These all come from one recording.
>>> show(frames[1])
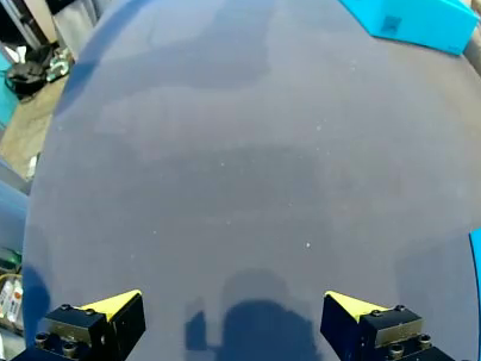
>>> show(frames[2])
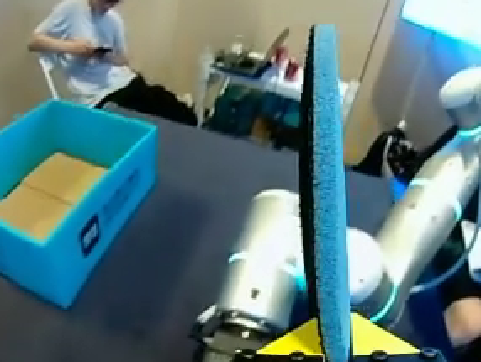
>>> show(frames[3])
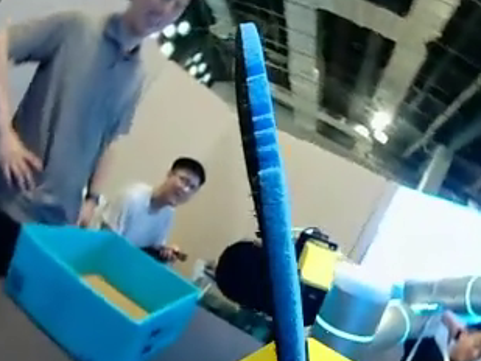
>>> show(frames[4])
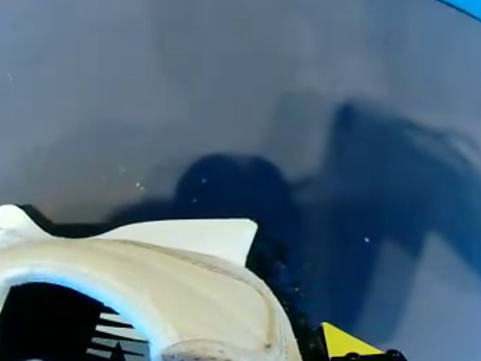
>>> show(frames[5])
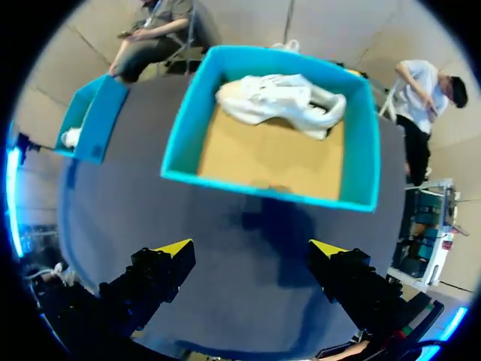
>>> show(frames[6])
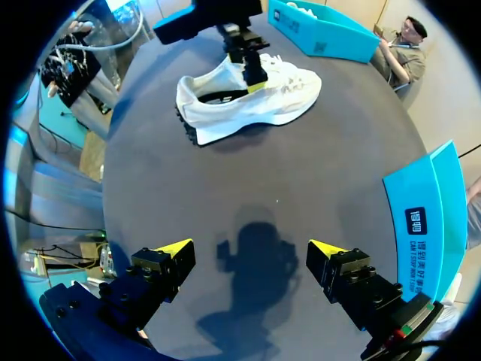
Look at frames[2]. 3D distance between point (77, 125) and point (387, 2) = 184 centimeters
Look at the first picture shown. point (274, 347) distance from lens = 21 centimeters
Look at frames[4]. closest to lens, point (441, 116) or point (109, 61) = Point (109, 61)
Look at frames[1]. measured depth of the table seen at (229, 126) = 32 centimeters
